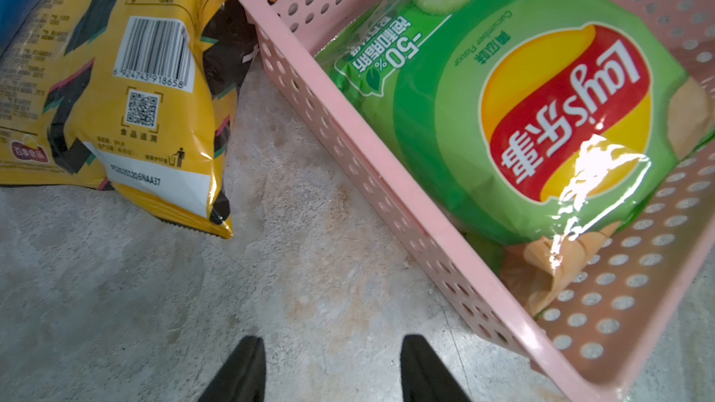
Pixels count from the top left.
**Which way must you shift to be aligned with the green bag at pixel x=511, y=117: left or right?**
right

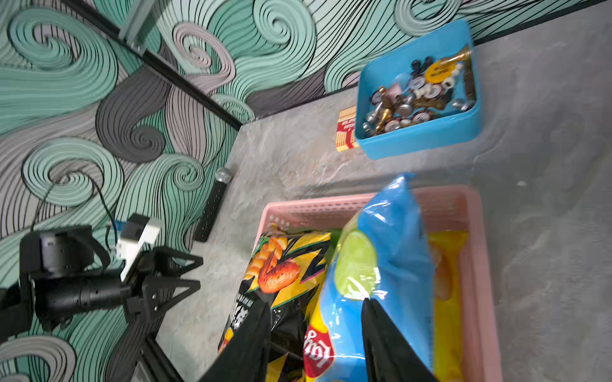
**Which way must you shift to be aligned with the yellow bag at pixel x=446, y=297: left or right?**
right

